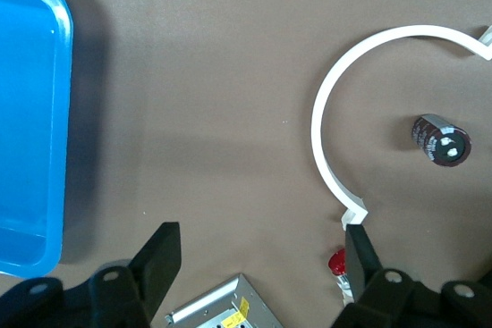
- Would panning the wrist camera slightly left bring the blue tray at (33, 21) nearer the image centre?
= yes
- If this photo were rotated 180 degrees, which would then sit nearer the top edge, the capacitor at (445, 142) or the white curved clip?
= the capacitor
